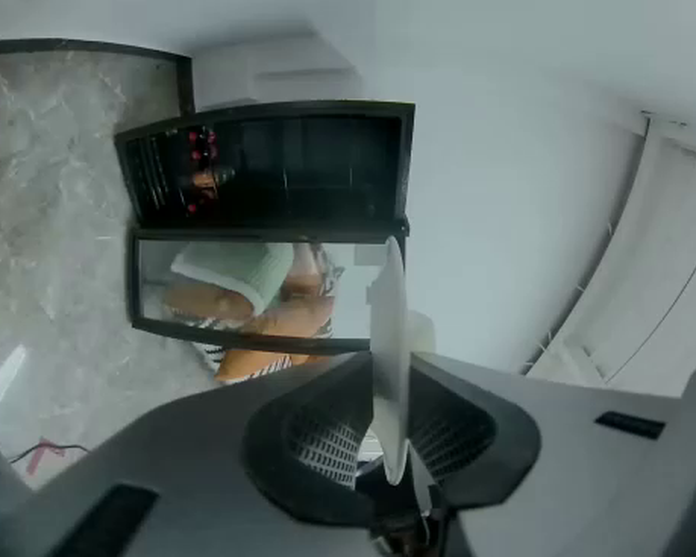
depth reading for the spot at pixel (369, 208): 69.6 cm
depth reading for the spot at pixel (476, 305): 153.5 cm
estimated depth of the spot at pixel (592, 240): 112.4 cm
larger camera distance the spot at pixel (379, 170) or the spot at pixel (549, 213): The spot at pixel (549, 213)
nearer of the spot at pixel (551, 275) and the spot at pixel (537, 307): The spot at pixel (551, 275)
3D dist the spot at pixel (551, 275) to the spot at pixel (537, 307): 35.3 cm
